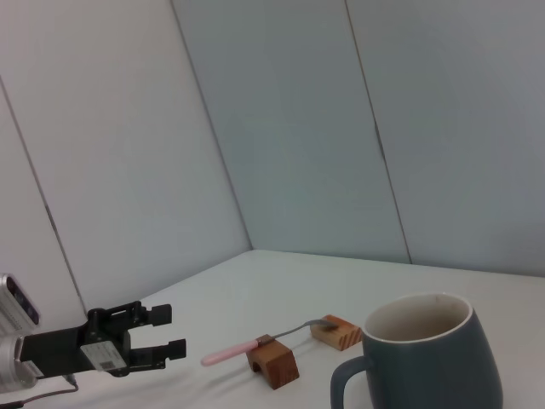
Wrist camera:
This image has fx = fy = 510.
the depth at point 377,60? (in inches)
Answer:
26.0 inches.
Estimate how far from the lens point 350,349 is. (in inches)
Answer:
21.0 inches.
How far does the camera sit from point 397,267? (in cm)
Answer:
74.1 centimetres.
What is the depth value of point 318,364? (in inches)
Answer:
20.7 inches.
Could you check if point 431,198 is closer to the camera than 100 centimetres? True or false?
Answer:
True.
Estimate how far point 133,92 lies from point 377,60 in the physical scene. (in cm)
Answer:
48.8 centimetres.
